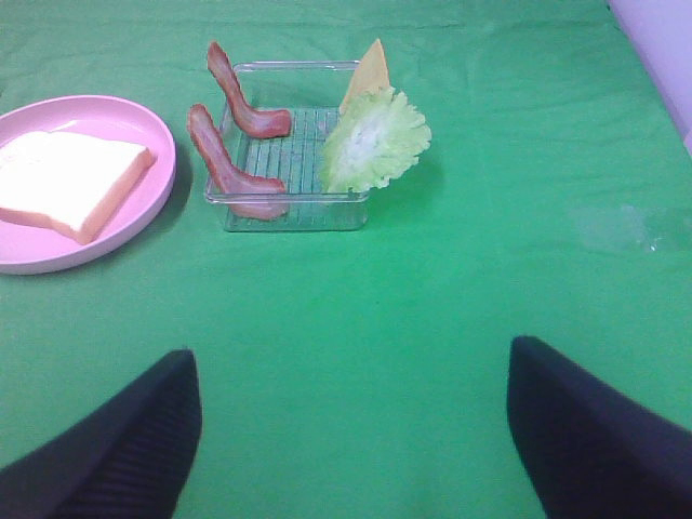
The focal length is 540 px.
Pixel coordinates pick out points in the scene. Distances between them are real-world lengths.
> How far is the spot at pixel (x=353, y=80) from the spot at pixel (x=480, y=205)?
7.0 inches
> Guess how far the spot at pixel (x=480, y=205) is from the lens.
18.7 inches
> How far from the camera would you say the spot at pixel (x=48, y=128) is?
20.9 inches
> Range to the spot at pixel (x=584, y=112)?
22.0 inches
